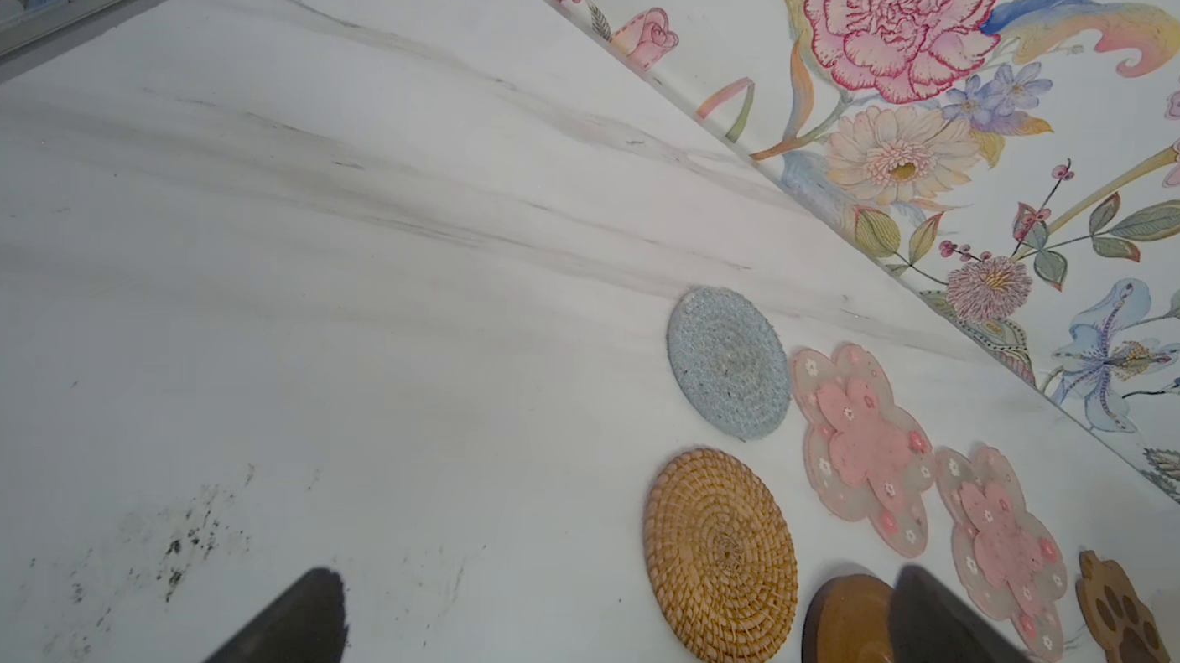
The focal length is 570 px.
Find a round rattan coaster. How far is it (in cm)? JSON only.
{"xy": [718, 544], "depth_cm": 31.9}
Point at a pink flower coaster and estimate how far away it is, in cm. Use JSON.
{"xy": [869, 450], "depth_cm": 43.2}
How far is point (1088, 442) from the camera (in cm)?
64.1
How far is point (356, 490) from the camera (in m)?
0.243
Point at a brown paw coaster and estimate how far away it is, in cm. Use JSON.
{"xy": [1120, 621], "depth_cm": 49.2}
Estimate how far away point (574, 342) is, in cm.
34.0
